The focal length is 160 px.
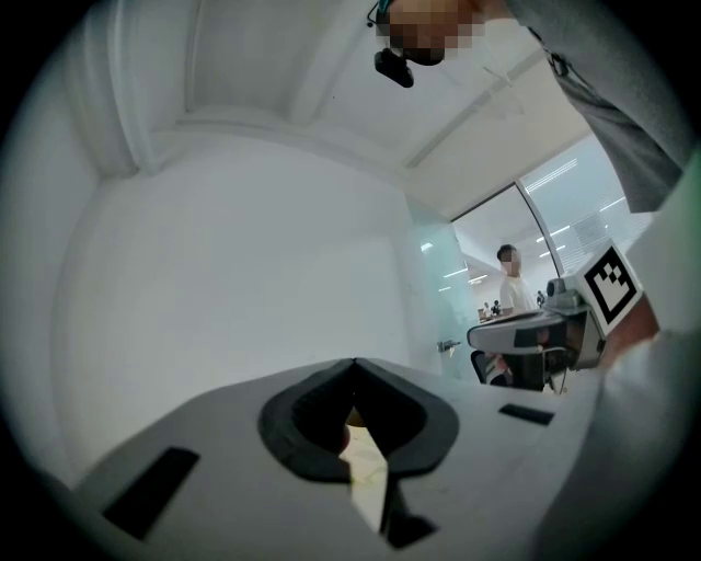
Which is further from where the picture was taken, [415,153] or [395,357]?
[415,153]

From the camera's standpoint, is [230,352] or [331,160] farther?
[331,160]

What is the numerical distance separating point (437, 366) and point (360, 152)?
2.353 meters

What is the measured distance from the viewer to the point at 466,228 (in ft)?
8.003

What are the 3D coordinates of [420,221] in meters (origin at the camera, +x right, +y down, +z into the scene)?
(0.680, -0.569, 1.523)

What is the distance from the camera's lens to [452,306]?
4.382 feet

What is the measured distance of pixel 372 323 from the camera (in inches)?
35.82

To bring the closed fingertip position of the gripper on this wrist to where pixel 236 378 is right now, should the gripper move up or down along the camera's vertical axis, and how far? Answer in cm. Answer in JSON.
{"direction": "down", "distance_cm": 35.1}

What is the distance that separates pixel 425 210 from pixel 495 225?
7.169 feet

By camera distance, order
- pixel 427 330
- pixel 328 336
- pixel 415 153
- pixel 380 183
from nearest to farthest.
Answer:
pixel 328 336
pixel 427 330
pixel 380 183
pixel 415 153

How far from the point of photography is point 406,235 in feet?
4.389

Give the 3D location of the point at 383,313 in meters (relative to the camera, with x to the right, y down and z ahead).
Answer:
(0.195, 0.209, 0.967)

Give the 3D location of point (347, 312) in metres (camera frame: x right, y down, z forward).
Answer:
(-0.019, 0.178, 0.862)

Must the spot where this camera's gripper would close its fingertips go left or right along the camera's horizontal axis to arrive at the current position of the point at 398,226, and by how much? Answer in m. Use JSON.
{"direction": "right", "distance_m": 0.384}

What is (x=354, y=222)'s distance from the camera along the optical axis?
3.616 feet

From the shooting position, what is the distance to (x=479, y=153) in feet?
4.760

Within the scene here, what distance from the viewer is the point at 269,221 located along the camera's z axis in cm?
82.3

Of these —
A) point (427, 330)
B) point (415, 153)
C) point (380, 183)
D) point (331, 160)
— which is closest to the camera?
point (427, 330)

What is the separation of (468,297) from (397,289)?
3.406 ft

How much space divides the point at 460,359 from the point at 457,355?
6.8 cm

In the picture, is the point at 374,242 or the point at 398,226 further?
the point at 398,226

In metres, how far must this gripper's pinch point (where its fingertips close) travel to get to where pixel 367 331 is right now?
0.808

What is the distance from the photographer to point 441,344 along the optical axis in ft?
3.679

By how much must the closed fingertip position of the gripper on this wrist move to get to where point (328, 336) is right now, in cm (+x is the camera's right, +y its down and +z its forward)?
(-12.1, 22.7, 66.2)

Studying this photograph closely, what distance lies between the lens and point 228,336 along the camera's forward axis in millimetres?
573

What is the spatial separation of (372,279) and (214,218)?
0.956m

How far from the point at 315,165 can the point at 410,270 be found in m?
1.096
